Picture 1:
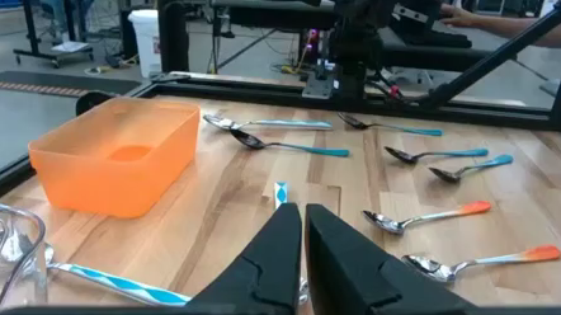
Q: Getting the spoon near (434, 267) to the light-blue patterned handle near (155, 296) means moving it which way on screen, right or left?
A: Left
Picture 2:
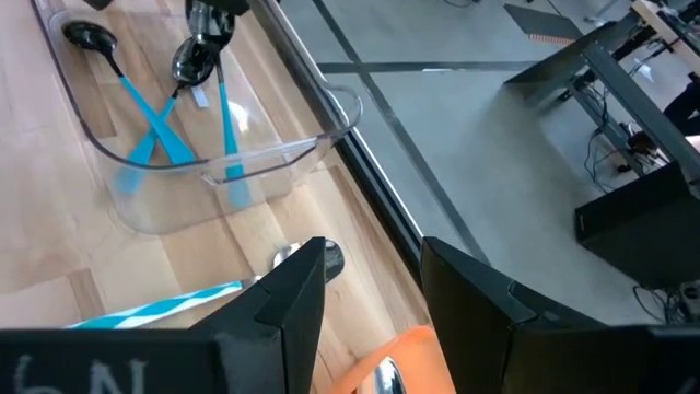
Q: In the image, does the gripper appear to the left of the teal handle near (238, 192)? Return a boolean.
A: False
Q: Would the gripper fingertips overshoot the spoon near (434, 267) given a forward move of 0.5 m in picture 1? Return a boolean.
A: True
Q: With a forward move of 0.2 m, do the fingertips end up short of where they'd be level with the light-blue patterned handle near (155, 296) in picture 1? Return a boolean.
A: False
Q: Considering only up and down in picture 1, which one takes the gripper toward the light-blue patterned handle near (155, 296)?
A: Down
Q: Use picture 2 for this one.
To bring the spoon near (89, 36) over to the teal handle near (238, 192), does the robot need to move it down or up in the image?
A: Down
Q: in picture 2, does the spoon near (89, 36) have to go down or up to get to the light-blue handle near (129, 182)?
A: Down
